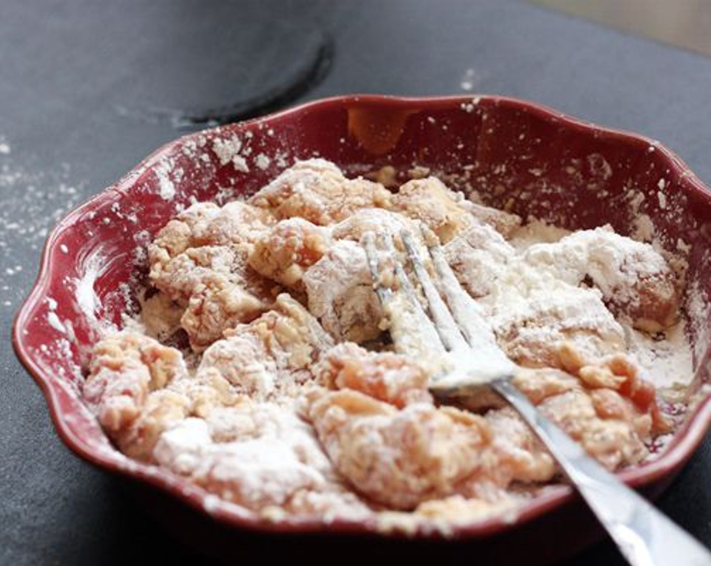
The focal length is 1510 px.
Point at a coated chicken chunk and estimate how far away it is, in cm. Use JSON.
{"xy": [256, 461], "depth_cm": 40.0}
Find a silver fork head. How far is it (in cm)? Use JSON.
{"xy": [437, 317], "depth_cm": 45.3}
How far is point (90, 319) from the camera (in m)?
0.47
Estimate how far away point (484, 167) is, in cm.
53.6
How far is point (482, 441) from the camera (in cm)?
40.5
